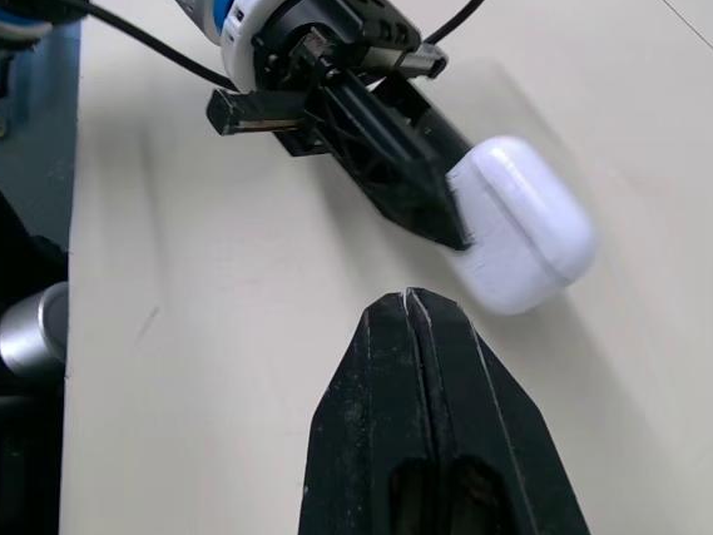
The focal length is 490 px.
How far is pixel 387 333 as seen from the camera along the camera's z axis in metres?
0.076

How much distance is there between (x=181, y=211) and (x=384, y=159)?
159 millimetres

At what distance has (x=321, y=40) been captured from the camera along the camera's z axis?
0.157 m

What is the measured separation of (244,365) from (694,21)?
1.103 feet

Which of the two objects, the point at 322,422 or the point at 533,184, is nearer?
the point at 322,422

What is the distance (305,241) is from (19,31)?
0.165 meters

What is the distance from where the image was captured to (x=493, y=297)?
0.470ft

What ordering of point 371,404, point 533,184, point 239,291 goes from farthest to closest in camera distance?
point 239,291
point 533,184
point 371,404

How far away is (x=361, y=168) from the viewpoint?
158 mm

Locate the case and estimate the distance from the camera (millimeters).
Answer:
(519, 223), 136 millimeters

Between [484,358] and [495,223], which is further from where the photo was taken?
[495,223]

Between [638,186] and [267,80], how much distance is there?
0.629 feet

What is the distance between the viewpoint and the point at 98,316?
246 mm

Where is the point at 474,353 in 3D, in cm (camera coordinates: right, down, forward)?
(1.7, 1.3, 7.2)

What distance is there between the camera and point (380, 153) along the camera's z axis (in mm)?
151

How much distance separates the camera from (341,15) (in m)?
0.155

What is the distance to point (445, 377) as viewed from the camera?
68mm

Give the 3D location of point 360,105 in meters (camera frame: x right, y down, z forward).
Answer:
(0.001, -0.051, 0.155)
